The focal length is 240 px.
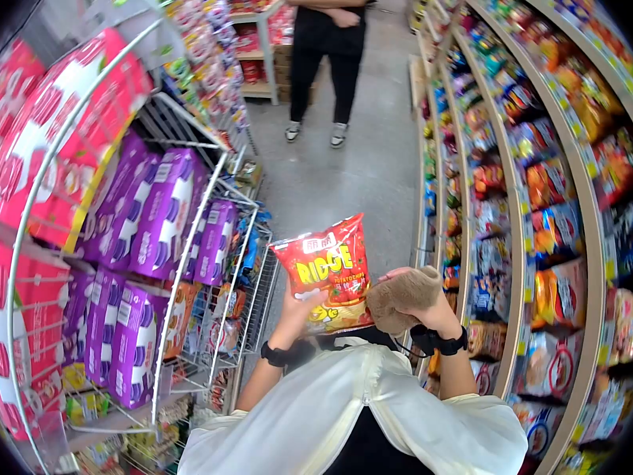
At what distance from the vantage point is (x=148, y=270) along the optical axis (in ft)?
1.161

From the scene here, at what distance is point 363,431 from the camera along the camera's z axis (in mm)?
193

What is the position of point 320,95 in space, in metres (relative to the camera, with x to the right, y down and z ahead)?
(0.035, -1.140, 1.710)

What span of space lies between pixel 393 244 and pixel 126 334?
1448 millimetres

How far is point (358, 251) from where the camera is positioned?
0.373 meters

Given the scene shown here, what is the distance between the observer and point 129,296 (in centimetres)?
33.7

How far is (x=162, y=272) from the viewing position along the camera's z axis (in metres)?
0.382

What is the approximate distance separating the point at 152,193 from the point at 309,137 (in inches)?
58.47

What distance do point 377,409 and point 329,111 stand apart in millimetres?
1839

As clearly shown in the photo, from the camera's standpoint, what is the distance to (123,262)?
0.385m

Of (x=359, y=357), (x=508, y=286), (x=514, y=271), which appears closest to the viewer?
(x=359, y=357)

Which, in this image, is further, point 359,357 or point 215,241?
point 215,241

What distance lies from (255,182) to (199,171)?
1.020m

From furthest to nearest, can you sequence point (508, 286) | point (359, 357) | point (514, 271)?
point (508, 286)
point (514, 271)
point (359, 357)

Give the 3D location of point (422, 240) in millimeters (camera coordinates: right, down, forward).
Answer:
(624, 18, 1338)

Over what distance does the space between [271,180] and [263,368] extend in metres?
1.463

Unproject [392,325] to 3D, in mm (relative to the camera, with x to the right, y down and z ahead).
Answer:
(116, 133, 339)

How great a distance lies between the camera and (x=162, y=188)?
0.390 metres

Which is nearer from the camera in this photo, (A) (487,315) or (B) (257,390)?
(B) (257,390)

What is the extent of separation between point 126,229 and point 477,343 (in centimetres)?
103.9

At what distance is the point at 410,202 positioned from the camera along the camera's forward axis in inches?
61.58

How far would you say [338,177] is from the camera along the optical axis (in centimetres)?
165.8
